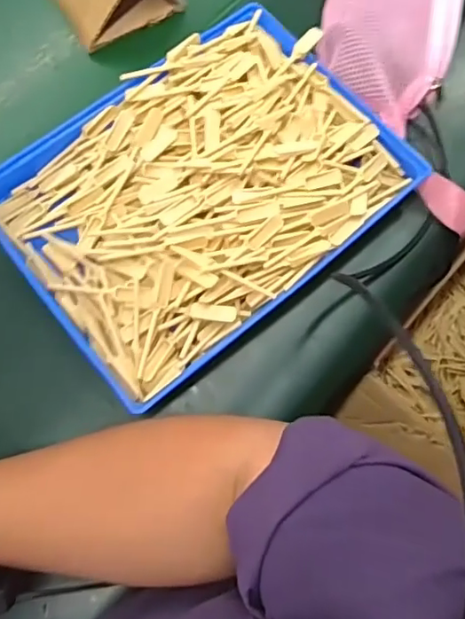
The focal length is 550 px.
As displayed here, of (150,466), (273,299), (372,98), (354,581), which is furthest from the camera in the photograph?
(372,98)

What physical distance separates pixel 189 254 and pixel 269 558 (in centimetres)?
22.3

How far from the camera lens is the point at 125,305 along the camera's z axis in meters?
0.431

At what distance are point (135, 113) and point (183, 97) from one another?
4.5cm

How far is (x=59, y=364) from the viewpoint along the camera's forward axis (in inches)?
19.29

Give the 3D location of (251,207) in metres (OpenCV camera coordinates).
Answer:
(0.015, -0.081, 0.431)

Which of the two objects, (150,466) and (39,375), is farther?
(39,375)

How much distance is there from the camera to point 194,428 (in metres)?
0.374

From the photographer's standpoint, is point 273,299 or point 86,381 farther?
point 86,381

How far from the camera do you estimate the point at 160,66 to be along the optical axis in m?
0.475

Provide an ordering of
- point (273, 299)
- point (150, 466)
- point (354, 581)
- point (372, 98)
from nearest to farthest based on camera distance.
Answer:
point (354, 581), point (150, 466), point (273, 299), point (372, 98)

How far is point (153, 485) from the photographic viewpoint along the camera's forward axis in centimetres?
36.8

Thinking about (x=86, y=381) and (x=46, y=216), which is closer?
(x=46, y=216)

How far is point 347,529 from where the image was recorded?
295mm

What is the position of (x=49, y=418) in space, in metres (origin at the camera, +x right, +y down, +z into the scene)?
(-0.162, 0.095, 0.482)

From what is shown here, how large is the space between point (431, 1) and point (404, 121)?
11.6 cm

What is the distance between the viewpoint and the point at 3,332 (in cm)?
45.5

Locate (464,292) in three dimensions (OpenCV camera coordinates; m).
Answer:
(0.363, -0.029, 0.876)

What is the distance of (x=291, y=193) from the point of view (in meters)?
0.440

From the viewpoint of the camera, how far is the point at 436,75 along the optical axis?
486 millimetres

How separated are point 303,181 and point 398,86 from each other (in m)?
0.138

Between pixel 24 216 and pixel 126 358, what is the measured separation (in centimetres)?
15.6

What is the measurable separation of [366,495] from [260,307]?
16.7 cm
